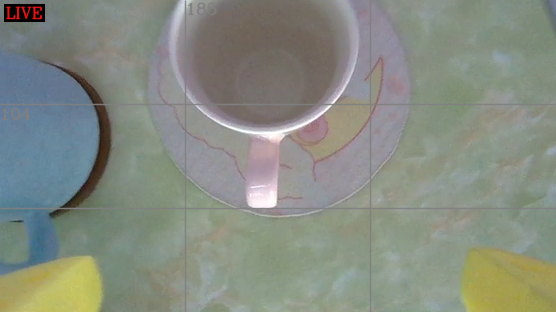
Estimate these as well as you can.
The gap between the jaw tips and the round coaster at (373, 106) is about 18.9 cm.
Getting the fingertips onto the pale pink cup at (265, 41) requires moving 0.8 cm left, 0.9 cm up and 19.8 cm forward.
